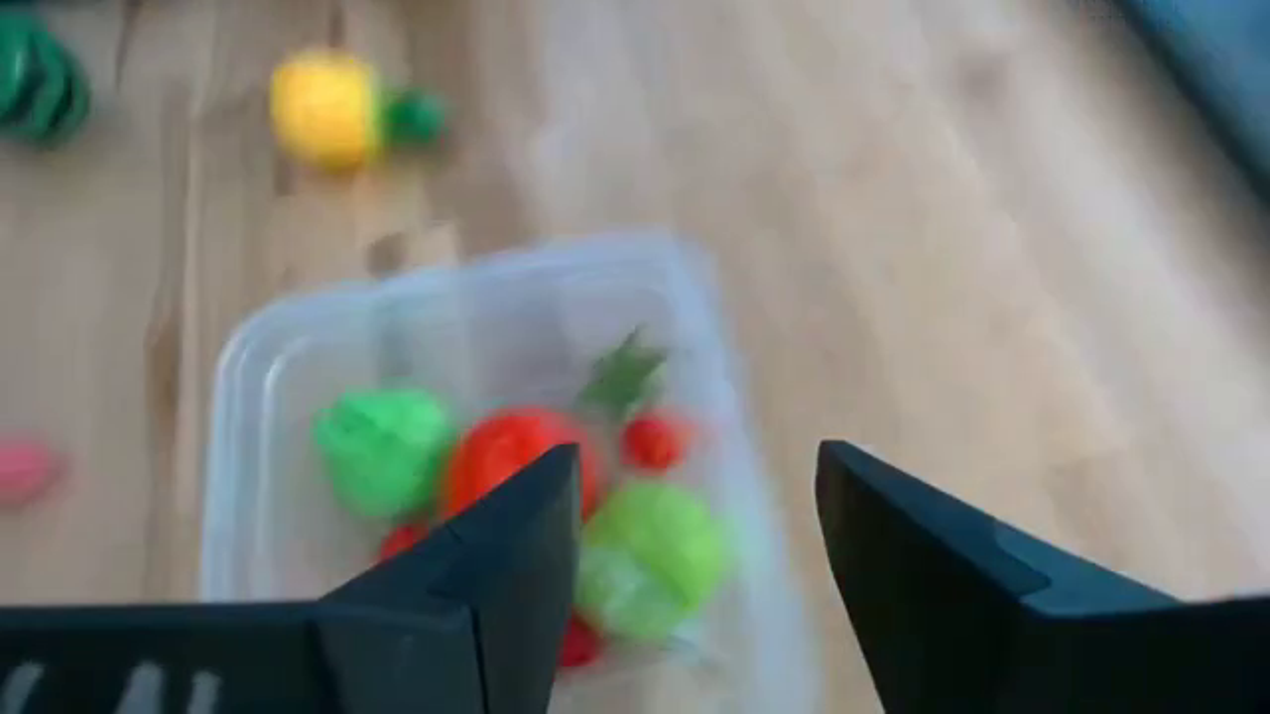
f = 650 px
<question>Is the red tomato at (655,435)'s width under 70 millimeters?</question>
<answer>Yes.</answer>
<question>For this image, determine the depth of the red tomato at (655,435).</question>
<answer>The red tomato at (655,435) has a depth from the camera of 265 millimeters.</answer>
